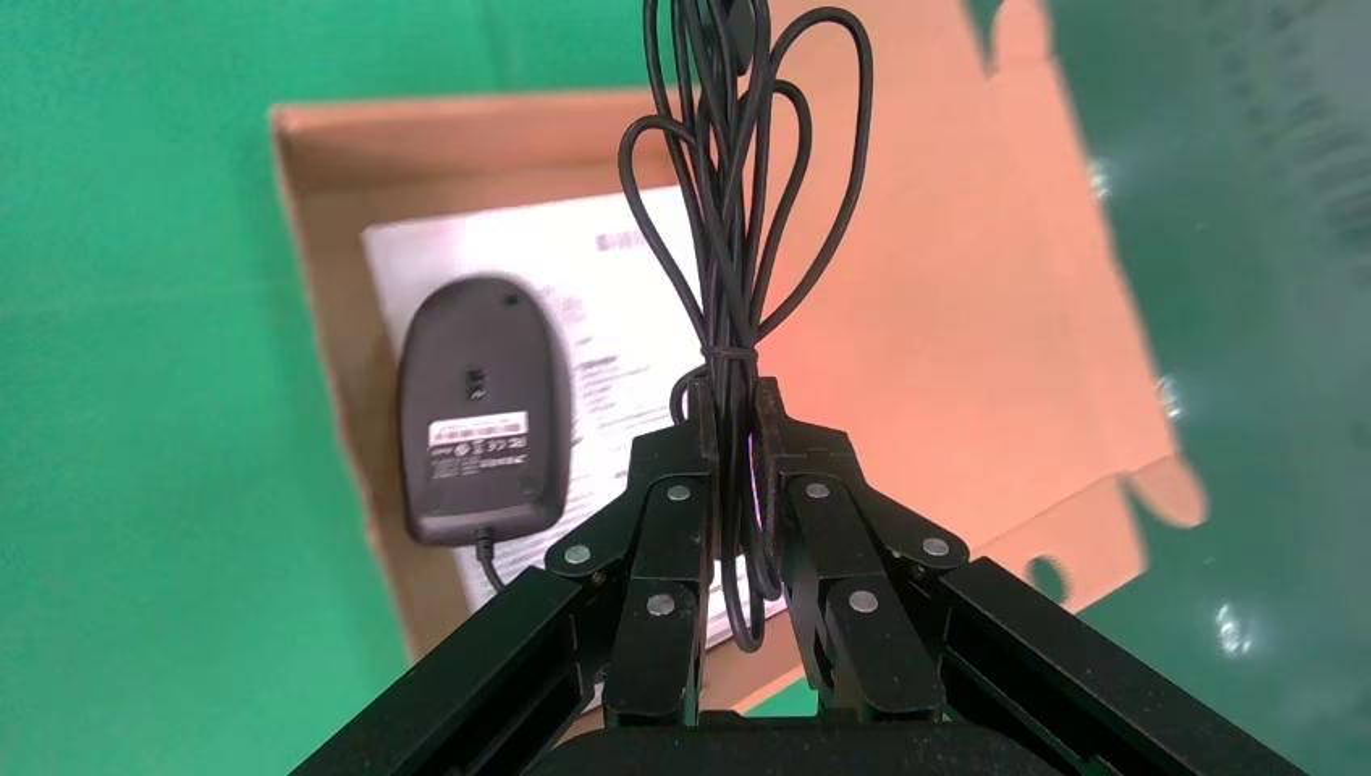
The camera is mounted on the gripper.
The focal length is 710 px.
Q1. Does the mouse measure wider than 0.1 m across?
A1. no

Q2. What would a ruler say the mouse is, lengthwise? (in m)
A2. 0.109

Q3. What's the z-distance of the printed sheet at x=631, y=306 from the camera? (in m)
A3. 0.321

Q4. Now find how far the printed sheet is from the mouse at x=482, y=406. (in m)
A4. 0.094

